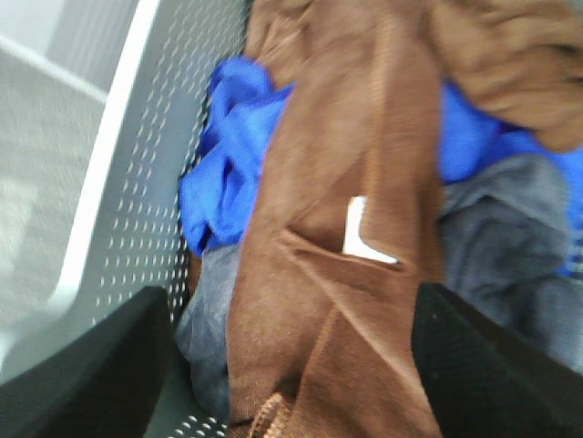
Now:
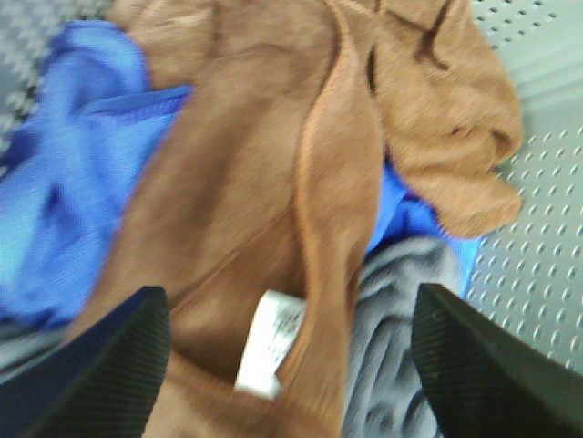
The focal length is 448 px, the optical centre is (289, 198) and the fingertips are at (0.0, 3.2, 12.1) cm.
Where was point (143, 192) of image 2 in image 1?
[271, 148]
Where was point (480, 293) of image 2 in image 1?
out of view
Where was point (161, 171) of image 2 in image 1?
[280, 133]
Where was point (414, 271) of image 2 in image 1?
[509, 182]
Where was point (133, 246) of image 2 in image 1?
[271, 181]
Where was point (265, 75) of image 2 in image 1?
[341, 57]
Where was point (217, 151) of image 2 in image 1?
[314, 114]
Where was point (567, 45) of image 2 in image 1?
out of view
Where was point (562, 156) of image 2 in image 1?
out of view
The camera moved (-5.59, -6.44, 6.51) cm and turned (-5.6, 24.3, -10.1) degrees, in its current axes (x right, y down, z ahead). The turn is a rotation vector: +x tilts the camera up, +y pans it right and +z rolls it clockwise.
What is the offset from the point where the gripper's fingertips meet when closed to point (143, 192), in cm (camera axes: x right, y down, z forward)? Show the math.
Same point in image 1: (271, 148)
Lens distortion: small
Corrected for the turn = (271, 148) rotated by (5.6, -24.3, 10.1) degrees = (79, 73)
Shift in y = 73 - 192 = -119 px
Pixels from centre = 73 - 198 = -125 px
Depth = (focal length * move down - pixels from centre * move ahead) / shift = (448 * (-6.44) - (-125) * 6.51) / (-119) = (-2885.12 - (-813.75)) / (-119) = -2071.37 / (-119) = 17.4 cm
Right of the camera = (x - centre x) * depth / focal length = (143 - 289) * 17.4 / 448 = -5.7 cm
Down from the camera = (y - centre y) * depth / focal length = (192 - 198) * 17.4 / 448 = -0.2 cm
Offset = (right, down, depth) - fingertips = (-5.7, -0.2, 17.4) - (0.0, 3.2, 12.1) = (-5.7, -3.4, 5.3) cm
Between the fingers? no
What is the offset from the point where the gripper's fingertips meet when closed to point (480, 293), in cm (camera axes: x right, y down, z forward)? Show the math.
Same point in image 1: out of view, so can't triangulate
Estimated depth ≈ 25.6 cm
Right of the camera ≈ 10.8 cm
Down from the camera ≈ 5.3 cm
Offset = (right, down, depth) - fingertips = (10.8, 5.3, 25.6) - (0.0, 3.2, 12.1) = (10.8, 2.1, 13.5) cm
Between the fingers? no
